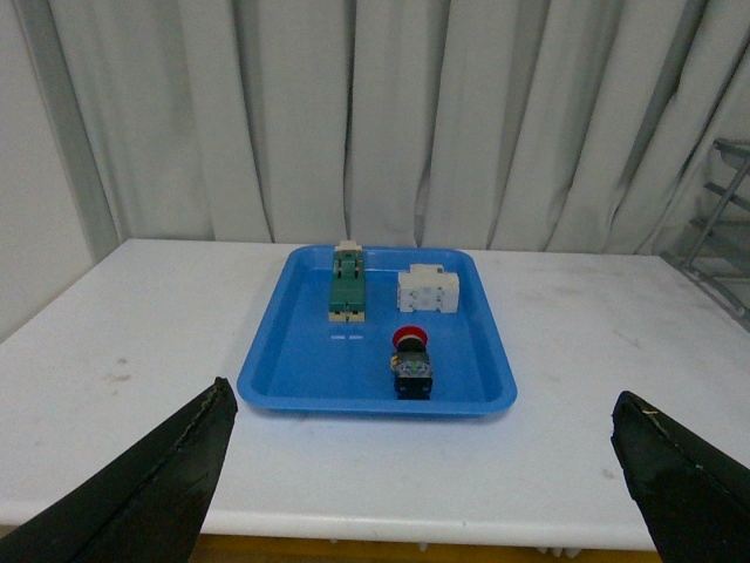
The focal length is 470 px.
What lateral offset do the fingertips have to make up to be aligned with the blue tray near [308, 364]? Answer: Left: 80 millimeters
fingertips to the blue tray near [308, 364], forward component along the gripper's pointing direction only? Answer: Around 323 millimeters
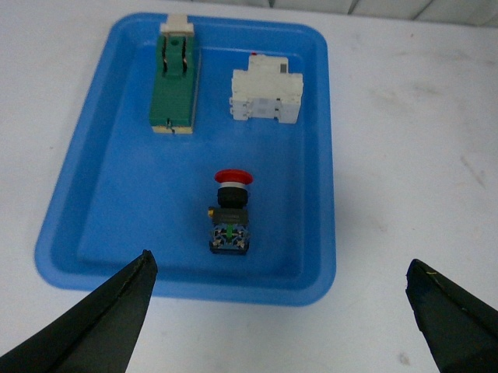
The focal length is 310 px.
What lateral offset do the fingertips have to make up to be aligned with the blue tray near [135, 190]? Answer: Left: 126 millimeters
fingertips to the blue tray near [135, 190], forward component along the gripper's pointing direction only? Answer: Around 202 millimeters
